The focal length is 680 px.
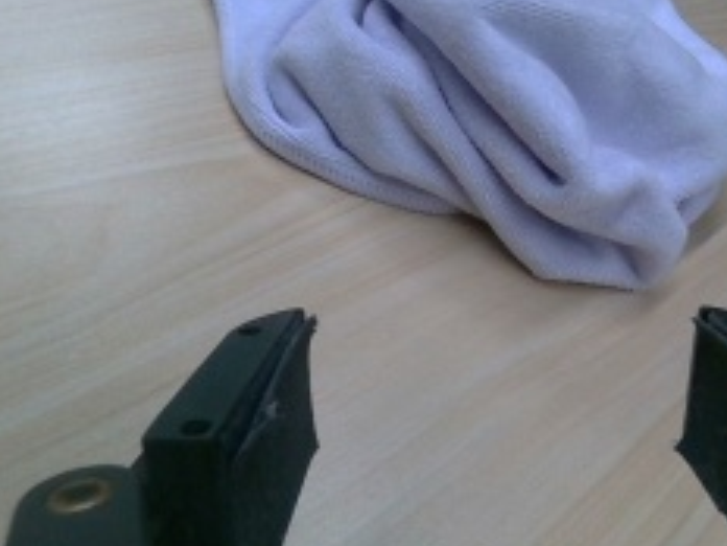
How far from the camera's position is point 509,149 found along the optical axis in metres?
0.224

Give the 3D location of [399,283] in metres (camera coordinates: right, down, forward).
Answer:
(0.012, 0.004, 0.215)

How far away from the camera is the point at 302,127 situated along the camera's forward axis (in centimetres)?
25.0

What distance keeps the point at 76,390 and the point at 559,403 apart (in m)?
0.130

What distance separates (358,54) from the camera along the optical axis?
234 mm

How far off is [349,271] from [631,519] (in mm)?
109

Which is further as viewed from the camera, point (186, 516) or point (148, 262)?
point (148, 262)

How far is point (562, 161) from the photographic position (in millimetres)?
213

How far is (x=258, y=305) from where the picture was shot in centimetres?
19.7

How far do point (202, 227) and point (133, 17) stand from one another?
118mm

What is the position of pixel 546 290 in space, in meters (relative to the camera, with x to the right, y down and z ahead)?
(0.064, 0.006, 0.230)

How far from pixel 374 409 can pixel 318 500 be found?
0.031 metres

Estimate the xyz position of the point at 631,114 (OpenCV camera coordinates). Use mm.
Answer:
(94, -55, 233)

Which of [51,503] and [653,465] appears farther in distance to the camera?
[653,465]

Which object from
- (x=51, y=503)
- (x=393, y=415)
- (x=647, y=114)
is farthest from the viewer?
(x=647, y=114)

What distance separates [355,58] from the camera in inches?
9.21

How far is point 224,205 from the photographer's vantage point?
22.2 cm

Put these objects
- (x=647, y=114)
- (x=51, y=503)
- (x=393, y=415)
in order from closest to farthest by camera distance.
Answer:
(x=51, y=503), (x=393, y=415), (x=647, y=114)

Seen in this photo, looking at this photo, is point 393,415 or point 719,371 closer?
point 719,371

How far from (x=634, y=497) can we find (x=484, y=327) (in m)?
0.067

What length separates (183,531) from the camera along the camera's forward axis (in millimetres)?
71

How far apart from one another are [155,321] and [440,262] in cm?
9.2

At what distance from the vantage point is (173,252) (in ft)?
0.668
